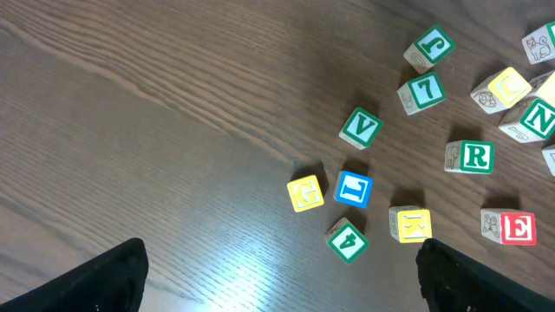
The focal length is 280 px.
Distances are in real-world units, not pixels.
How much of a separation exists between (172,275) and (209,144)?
15.3 centimetres

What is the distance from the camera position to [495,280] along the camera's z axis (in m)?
0.067

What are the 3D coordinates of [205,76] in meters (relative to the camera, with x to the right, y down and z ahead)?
(-0.085, -0.091, 0.323)

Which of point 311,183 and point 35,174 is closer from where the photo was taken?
point 311,183

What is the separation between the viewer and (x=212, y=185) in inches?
12.40

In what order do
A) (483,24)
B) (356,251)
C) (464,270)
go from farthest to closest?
(483,24)
(356,251)
(464,270)

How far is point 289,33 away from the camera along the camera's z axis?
316 mm

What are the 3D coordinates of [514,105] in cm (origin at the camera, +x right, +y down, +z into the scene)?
(23.8, -5.2, 28.2)

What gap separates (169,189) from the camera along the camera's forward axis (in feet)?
1.047

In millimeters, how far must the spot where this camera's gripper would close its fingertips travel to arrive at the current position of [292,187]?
182

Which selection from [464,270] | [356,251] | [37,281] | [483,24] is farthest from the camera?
[37,281]

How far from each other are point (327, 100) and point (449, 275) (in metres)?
0.251

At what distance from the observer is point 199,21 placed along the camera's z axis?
1.072 feet

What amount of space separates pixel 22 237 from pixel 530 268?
0.562 metres

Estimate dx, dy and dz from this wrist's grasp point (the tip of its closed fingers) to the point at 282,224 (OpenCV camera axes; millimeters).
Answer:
(4, 41, 211)

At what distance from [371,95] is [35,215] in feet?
1.364

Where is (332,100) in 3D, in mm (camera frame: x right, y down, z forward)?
(58, -61, 308)

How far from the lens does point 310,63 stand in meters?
0.312

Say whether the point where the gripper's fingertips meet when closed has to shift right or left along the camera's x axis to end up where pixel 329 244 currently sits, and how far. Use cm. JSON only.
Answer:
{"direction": "right", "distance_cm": 4.9}

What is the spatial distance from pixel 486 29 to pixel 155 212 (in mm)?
413

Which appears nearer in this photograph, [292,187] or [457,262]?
[457,262]

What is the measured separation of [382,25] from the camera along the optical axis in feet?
1.006

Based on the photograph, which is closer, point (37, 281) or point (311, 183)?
point (311, 183)

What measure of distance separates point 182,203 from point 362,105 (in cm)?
22.7

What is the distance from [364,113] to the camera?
274 millimetres

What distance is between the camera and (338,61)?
0.309 m

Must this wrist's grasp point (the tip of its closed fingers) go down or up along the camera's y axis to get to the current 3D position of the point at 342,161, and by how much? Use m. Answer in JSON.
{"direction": "up", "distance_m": 0.028}
